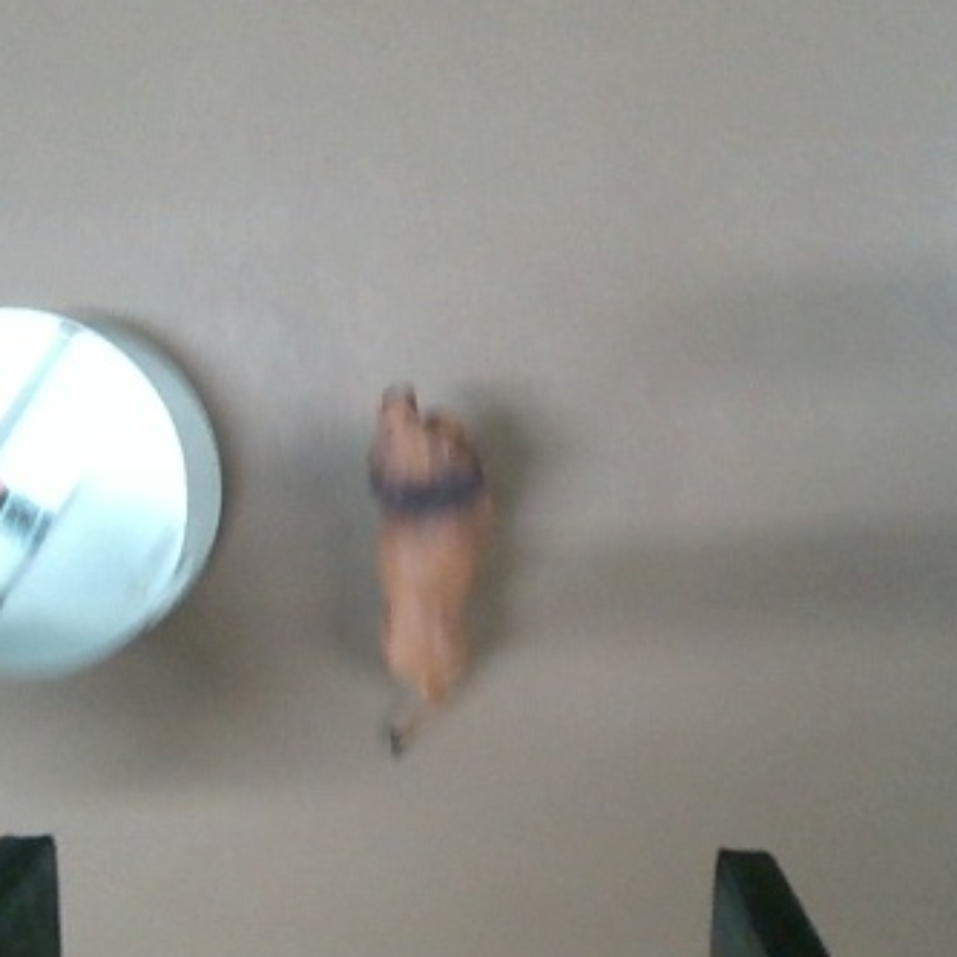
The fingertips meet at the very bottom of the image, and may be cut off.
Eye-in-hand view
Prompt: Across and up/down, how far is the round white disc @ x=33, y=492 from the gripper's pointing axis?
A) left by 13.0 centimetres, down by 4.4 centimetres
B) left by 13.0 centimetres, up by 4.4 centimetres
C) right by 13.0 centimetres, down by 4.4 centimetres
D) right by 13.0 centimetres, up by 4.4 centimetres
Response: B

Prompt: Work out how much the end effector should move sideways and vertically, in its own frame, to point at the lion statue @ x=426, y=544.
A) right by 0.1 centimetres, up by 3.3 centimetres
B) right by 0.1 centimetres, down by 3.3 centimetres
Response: A

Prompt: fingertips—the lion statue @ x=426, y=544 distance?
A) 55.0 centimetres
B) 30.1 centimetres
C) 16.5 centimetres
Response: C

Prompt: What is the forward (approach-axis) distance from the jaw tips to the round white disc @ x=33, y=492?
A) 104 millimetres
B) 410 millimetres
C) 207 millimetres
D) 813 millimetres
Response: C

